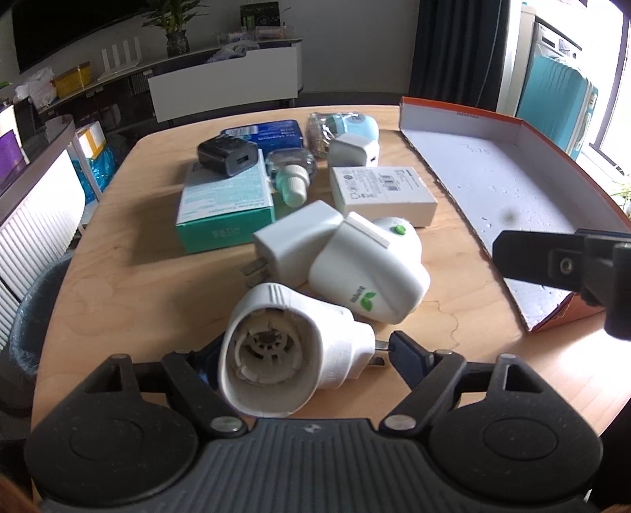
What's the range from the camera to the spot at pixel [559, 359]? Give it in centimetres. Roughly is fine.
14 centimetres
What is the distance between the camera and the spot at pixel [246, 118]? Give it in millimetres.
392 millimetres
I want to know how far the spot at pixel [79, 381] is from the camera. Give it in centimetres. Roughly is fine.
13 centimetres
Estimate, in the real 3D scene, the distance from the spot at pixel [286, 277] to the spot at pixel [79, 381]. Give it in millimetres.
155 millimetres
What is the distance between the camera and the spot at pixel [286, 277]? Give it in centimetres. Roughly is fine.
16 centimetres
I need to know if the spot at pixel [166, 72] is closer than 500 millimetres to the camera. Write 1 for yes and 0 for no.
0
